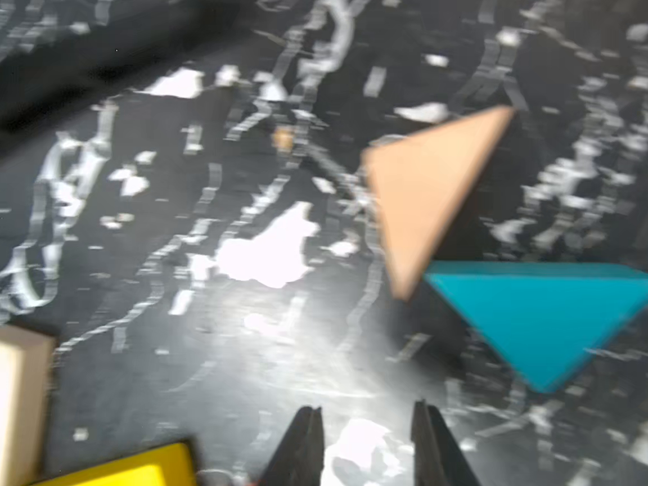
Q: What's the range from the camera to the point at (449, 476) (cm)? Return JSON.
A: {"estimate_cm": 7.3}
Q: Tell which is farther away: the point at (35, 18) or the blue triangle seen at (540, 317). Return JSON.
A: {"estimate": "point at (35, 18)"}
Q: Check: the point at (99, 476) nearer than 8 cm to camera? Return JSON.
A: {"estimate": false}
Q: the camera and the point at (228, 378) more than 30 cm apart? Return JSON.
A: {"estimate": false}
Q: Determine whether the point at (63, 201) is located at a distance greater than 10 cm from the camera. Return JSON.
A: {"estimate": true}
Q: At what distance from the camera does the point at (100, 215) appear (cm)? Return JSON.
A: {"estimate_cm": 17.4}
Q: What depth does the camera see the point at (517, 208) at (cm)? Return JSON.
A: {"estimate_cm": 12.0}
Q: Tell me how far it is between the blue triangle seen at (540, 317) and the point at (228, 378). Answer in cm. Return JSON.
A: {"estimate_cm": 11.7}
